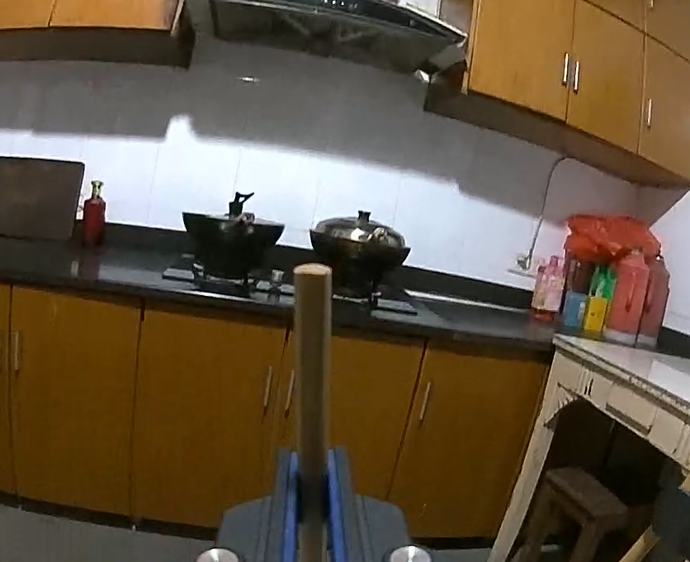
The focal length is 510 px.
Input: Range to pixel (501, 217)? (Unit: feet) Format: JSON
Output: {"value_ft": 6.5}
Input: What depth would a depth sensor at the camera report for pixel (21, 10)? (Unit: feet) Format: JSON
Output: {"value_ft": 3.9}
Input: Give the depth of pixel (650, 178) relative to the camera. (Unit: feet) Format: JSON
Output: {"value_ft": 6.2}
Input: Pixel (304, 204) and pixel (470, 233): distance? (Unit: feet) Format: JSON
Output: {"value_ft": 2.2}
